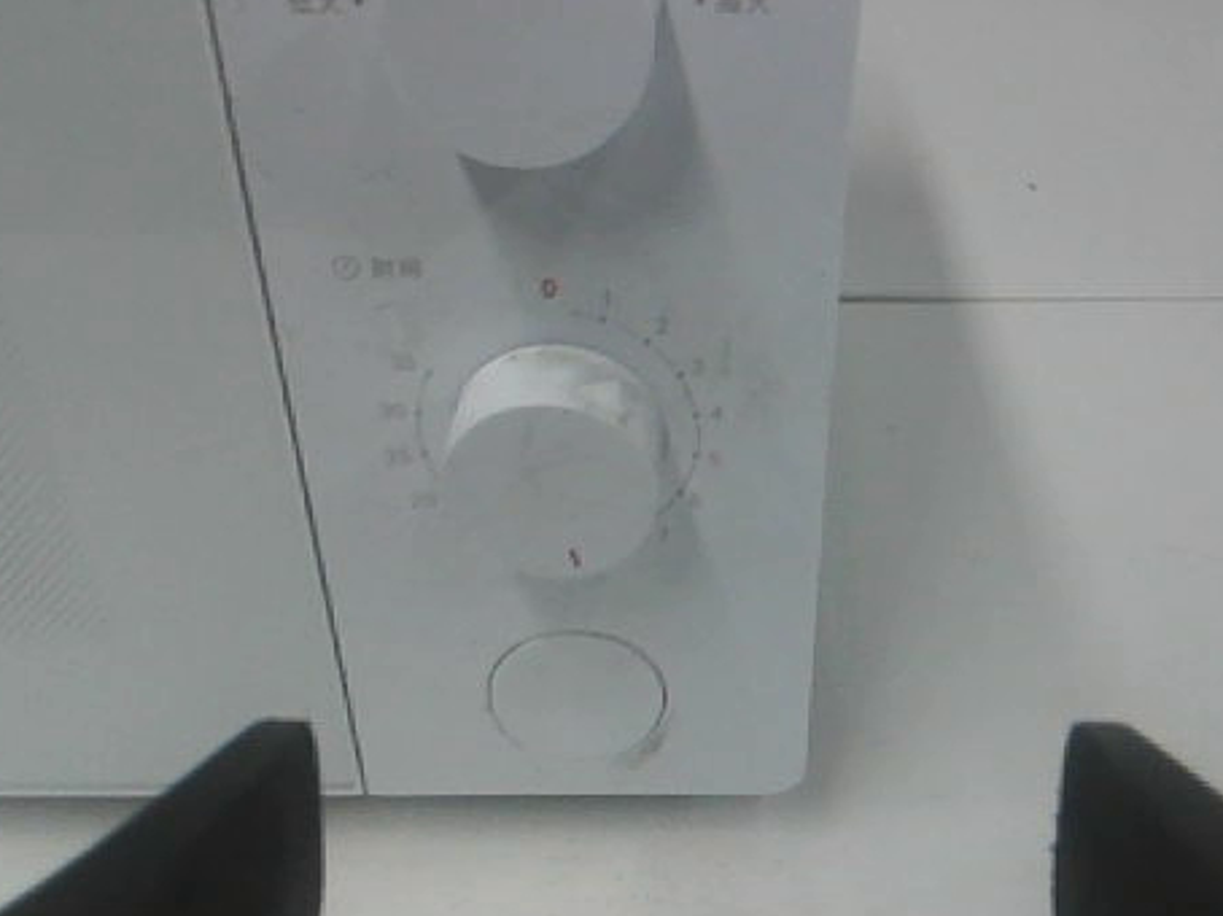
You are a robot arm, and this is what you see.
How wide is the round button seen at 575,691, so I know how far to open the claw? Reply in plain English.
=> Best guess: 1.4 inches.
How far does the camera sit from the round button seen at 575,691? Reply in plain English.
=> Maybe 10.5 inches.
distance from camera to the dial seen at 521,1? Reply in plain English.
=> Roughly 6.9 inches.
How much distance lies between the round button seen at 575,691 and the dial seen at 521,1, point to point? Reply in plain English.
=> ~5.5 inches
